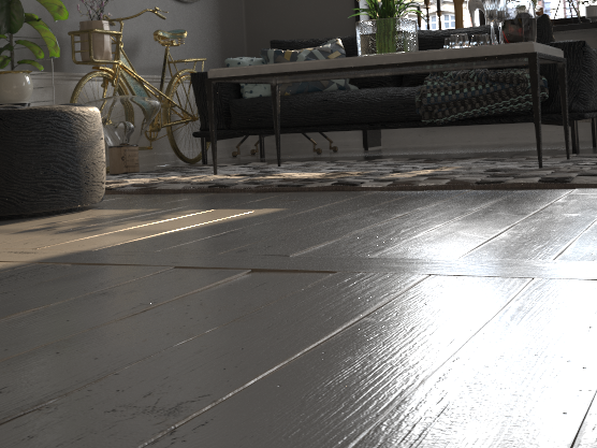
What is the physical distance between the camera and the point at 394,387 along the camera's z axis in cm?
95

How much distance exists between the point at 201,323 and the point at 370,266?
0.46 m

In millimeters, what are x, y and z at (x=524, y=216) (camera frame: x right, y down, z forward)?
(530, -22, 2323)

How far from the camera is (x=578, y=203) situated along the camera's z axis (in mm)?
2573

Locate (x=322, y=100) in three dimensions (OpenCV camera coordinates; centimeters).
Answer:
(14, -71, 544)

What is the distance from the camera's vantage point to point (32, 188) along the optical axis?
9.28 ft

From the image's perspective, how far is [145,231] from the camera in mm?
2366

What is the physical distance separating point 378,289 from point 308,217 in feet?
3.55

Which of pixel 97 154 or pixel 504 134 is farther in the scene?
pixel 504 134

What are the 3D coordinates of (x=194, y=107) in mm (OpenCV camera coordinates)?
(-734, -818, 6691)

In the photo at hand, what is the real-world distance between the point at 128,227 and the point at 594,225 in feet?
3.72

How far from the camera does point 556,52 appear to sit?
4169mm

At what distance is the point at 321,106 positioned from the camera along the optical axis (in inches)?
213

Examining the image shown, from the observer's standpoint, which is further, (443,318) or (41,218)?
(41,218)

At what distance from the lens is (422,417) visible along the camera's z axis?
0.86 metres

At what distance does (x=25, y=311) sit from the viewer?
1.37 meters

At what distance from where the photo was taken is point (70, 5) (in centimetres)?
535

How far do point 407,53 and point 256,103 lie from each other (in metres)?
1.84

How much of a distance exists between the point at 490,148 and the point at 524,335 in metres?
5.26

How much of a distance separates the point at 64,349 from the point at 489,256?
861mm

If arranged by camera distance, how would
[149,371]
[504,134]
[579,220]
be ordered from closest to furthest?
[149,371]
[579,220]
[504,134]

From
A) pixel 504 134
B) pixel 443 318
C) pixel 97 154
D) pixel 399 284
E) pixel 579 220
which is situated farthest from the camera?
pixel 504 134

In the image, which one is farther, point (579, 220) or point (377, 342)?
point (579, 220)
